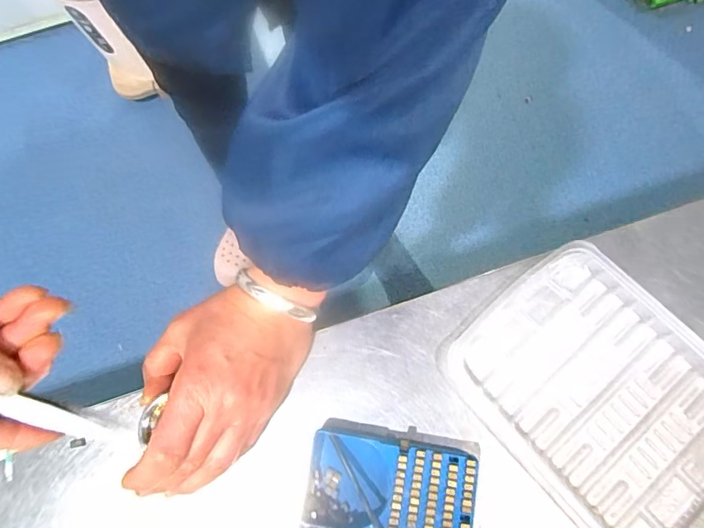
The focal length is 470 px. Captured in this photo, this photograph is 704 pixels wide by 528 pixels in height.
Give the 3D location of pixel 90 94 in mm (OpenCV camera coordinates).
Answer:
(-703, -460, 1306)

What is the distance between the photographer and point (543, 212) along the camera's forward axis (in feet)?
3.722

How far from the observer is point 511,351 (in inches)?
13.01

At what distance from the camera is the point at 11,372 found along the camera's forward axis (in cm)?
24.6

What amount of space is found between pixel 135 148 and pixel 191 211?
0.233 metres

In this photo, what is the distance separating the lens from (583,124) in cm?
117.3

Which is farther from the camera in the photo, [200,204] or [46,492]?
[200,204]

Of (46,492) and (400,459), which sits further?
(46,492)

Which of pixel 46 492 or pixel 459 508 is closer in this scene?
pixel 459 508

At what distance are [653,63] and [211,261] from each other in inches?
50.14

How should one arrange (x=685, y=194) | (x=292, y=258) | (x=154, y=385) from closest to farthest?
(x=292, y=258) < (x=154, y=385) < (x=685, y=194)

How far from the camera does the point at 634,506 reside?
11.89 inches

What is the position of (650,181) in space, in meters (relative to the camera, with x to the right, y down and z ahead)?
(0.756, -0.210, 1.146)

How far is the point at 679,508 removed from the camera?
30.1 cm

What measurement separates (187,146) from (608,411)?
3.781 feet

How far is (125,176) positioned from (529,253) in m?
1.029

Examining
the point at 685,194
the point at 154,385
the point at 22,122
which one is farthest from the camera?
the point at 22,122

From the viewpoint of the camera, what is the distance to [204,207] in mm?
1183

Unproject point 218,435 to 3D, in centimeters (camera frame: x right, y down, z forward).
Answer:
(-8.0, 10.3, 29.3)

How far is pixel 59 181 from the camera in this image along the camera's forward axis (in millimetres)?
1245

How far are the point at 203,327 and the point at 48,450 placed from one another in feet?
0.494

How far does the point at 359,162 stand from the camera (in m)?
0.222

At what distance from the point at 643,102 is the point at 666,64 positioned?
16.1cm
